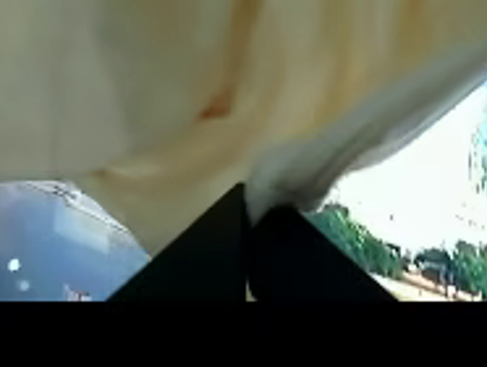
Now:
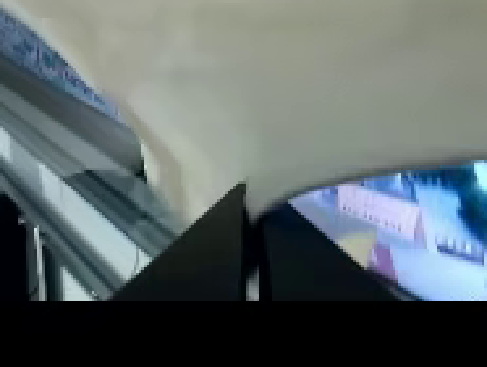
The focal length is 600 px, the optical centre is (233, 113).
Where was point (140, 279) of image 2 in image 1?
on the gripper
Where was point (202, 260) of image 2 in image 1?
on the gripper
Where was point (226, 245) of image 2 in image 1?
on the gripper
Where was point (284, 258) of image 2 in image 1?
on the gripper
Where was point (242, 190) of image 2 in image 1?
on the gripper
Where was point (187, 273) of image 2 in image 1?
on the gripper
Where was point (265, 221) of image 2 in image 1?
on the gripper
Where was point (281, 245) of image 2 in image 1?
on the gripper
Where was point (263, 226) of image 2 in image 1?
on the gripper
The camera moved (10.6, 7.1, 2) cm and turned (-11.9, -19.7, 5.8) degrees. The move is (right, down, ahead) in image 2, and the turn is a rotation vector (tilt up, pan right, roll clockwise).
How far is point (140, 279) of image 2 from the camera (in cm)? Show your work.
Same point in image 1: it moves with the camera, so can't triangulate
Estimated depth: about 10.7 cm
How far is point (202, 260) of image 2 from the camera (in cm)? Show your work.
Same point in image 1: it moves with the camera, so can't triangulate
Estimated depth: about 11.5 cm
